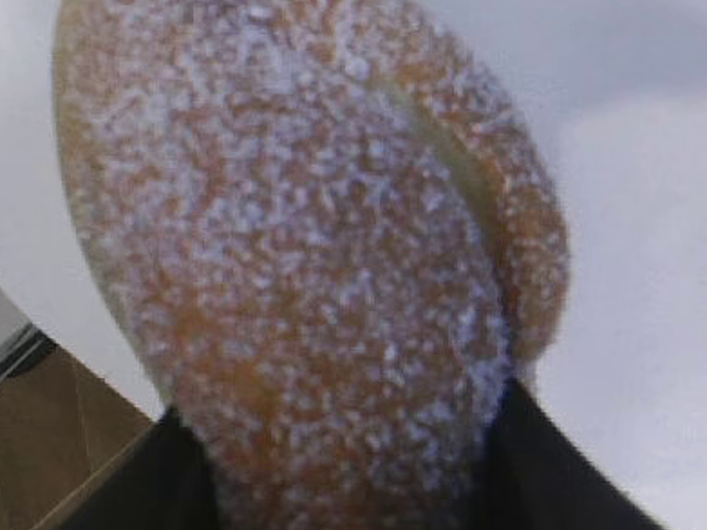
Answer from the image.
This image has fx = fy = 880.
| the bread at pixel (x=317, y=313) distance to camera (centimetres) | 9 |
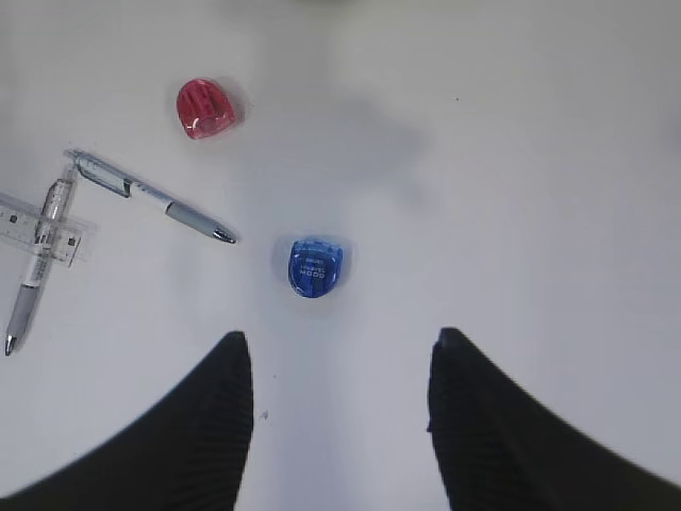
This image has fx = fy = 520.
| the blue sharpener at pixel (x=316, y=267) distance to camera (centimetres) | 37 |
